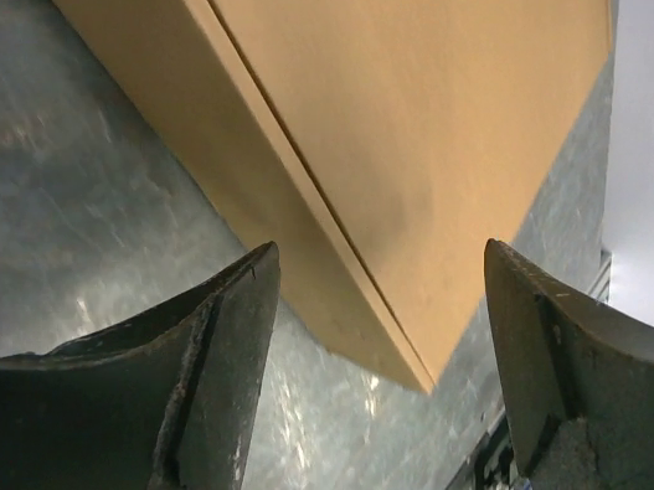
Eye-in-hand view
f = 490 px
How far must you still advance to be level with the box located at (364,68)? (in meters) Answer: 0.031 m
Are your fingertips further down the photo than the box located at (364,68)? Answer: Yes
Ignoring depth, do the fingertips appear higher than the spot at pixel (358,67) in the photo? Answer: No
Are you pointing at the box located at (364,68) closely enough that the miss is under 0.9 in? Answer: No
